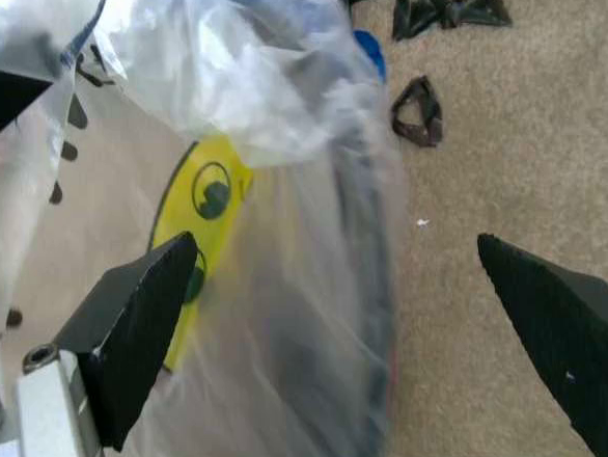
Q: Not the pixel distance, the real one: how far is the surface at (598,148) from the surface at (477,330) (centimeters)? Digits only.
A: 17
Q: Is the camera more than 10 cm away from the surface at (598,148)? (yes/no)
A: yes
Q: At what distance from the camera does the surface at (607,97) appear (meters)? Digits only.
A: 0.32
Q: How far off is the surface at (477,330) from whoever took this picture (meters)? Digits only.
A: 0.31
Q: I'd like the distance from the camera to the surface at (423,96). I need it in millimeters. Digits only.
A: 389
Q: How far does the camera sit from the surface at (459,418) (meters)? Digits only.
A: 0.30
